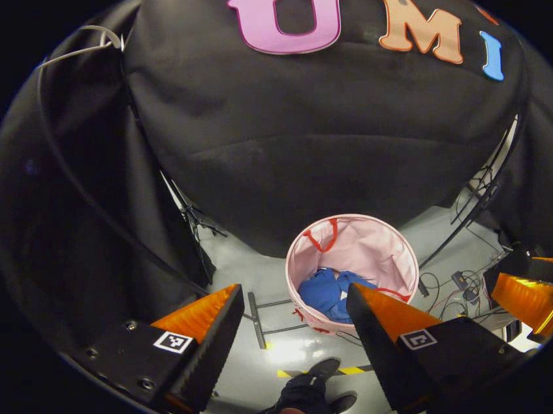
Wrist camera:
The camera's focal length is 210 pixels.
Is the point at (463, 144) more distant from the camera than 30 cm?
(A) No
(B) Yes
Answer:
B
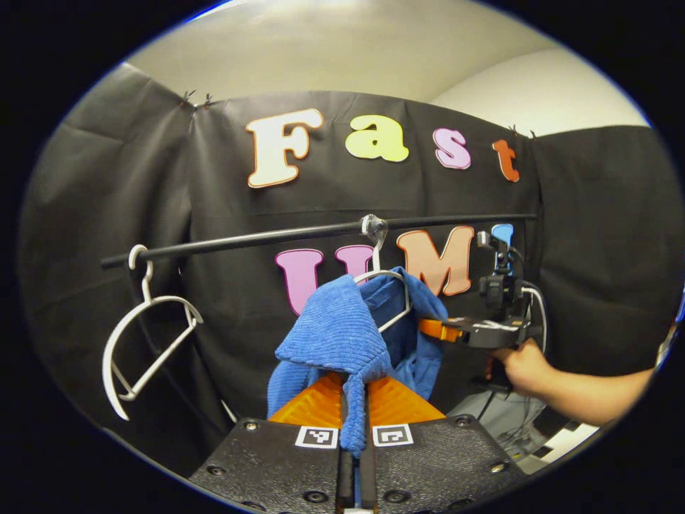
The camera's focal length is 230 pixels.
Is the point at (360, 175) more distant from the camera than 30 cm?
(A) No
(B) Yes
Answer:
B
